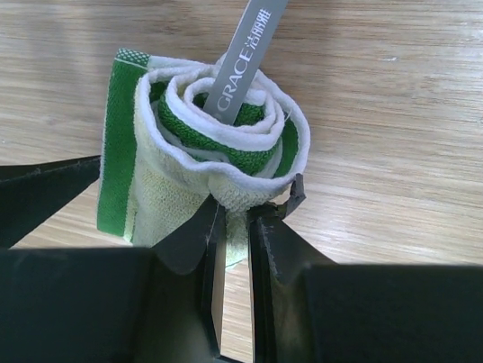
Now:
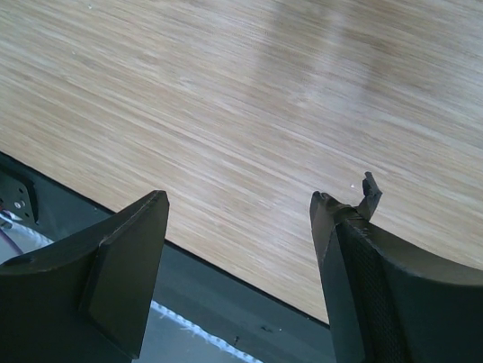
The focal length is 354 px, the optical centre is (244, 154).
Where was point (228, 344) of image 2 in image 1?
out of view
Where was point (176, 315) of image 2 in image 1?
out of view
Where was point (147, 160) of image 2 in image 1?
hidden
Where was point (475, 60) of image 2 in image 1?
[362, 113]
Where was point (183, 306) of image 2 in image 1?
out of view
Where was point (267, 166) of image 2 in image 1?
hidden
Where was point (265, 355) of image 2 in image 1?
out of view
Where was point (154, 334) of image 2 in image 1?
out of view
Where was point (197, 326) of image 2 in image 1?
out of view
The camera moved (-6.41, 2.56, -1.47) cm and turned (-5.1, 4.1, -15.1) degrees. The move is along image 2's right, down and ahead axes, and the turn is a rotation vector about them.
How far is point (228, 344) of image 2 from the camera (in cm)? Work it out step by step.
Same point in image 1: out of view, so can't triangulate
Depth by eye ≈ 38.6 cm
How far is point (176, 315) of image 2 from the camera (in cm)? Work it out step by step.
Same point in image 1: out of view, so can't triangulate
Depth by eye ≈ 40.0 cm
